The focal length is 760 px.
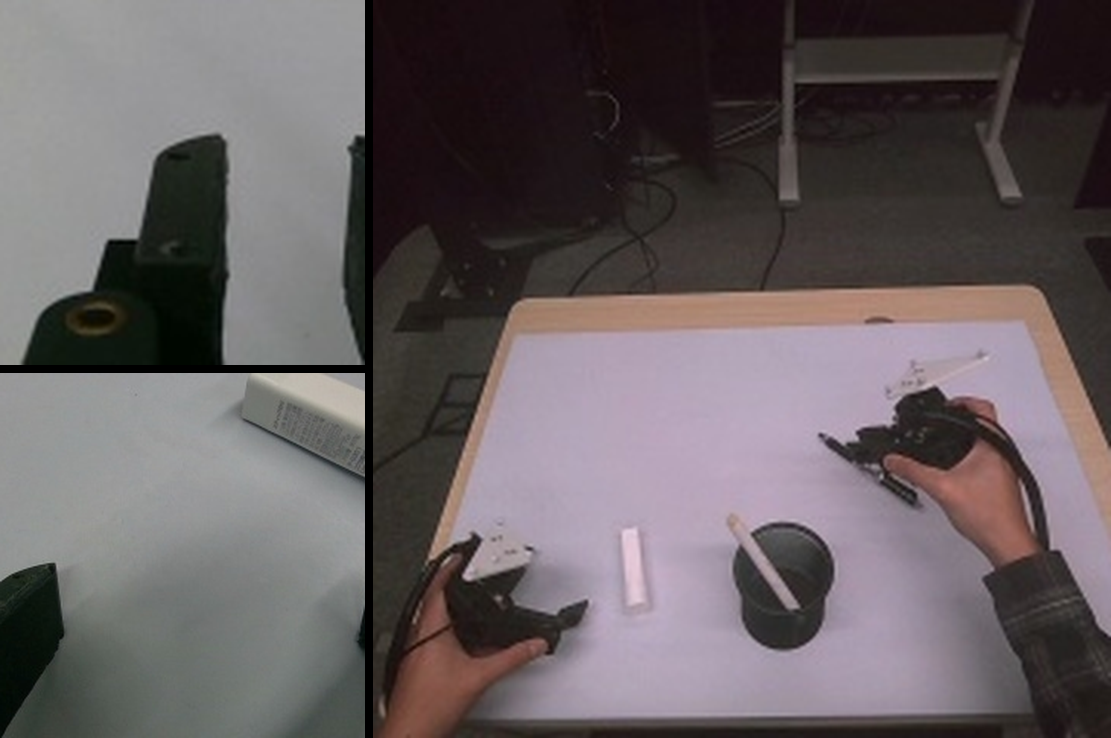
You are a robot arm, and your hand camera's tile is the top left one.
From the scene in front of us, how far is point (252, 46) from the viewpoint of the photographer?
0.751ft

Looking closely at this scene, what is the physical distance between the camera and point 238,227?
7.97 inches

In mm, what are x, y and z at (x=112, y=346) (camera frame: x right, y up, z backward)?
(-6, -15, -70)

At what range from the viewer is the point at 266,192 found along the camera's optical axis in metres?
0.206

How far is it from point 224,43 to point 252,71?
1.4cm

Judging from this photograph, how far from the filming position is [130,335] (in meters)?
0.071

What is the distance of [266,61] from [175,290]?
158 millimetres

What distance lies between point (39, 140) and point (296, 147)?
75 millimetres

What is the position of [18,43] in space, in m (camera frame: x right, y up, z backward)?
(-0.052, 0.044, -0.241)

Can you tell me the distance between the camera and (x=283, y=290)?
193 mm

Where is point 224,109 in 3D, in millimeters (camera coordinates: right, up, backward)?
(12, 22, -220)

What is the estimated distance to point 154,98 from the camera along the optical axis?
8.85 inches

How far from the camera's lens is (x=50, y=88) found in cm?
23.1

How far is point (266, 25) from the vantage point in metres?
0.232

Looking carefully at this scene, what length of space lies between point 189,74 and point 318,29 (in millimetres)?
42

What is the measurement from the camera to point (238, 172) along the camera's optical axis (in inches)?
8.27
